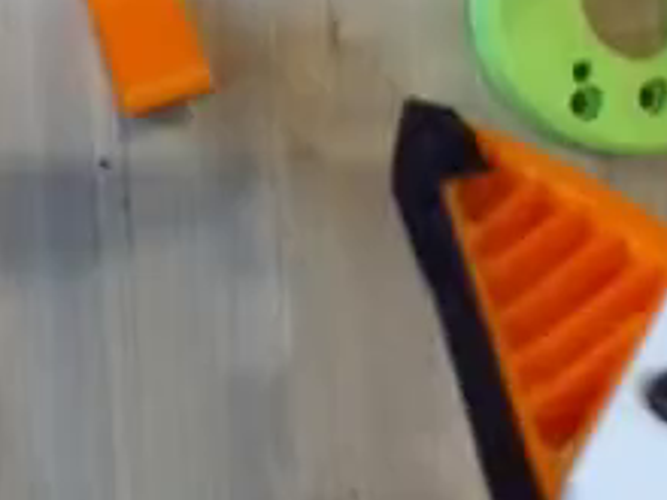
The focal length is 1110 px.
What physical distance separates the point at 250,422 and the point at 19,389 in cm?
6.9

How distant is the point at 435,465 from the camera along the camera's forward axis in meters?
0.352

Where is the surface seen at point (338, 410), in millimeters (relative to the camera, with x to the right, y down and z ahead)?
(0, 48, 344)

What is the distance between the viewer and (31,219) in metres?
0.316

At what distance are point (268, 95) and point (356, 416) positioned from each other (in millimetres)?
100

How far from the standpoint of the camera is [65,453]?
326 millimetres

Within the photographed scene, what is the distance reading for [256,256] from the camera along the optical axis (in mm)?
333

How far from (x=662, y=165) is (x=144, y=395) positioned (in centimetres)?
17.0

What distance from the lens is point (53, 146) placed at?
0.315m

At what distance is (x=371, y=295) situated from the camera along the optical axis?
342 millimetres

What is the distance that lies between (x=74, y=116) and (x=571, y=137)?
0.144 m

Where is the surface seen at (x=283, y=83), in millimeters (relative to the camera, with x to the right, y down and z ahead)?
(-15, -49, 329)

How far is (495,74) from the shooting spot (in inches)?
13.21

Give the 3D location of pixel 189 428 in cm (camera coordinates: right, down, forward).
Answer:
(-4.3, 5.3, 33.4)

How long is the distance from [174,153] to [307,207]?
0.043 metres

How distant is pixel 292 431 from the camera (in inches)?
13.43

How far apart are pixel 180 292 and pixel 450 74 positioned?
10.3 cm

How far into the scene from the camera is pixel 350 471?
1.137 ft
